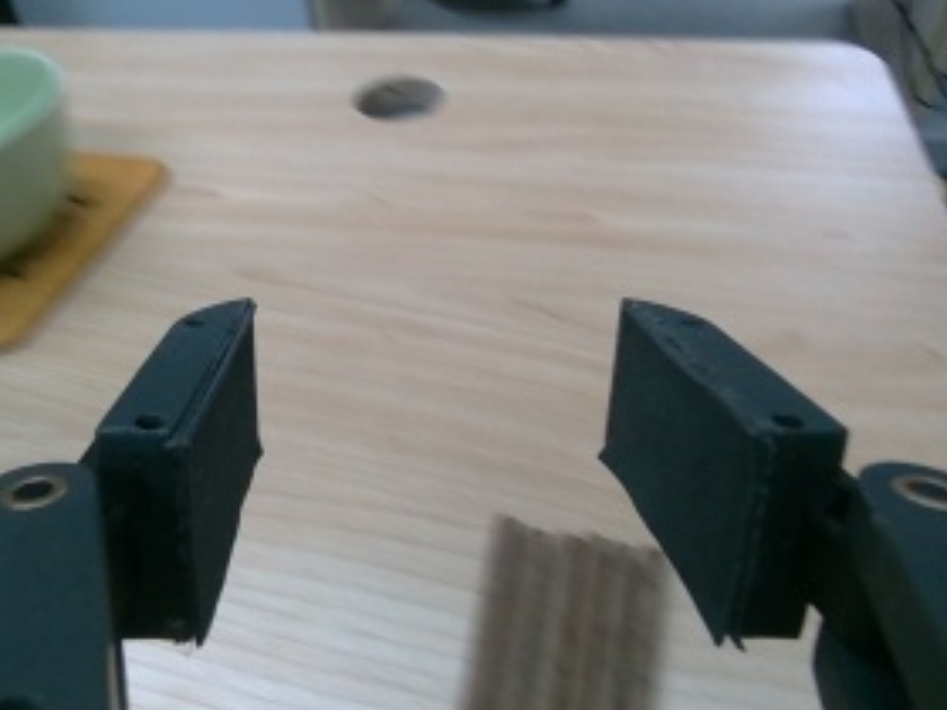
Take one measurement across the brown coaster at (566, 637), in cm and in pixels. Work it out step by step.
Actual span ≈ 4.5 cm
Edge pixels: (481, 614), (659, 639)
Span in pixels = sqrt((659 - 481)^2 + (639 - 614)^2) = 180 px
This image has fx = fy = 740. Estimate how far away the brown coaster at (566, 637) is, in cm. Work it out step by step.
Distance from the camera = focal length * actual span / span in pixels = 740 * 4.5 / 180 = 18.5 cm
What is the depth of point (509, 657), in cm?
18.5
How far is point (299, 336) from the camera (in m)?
0.283
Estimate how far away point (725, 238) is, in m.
0.298
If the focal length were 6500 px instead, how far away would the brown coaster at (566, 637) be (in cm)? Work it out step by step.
Distance from the camera = focal length * actual span / span in pixels = 6500 * 4.5 / 180 = 162.5 cm
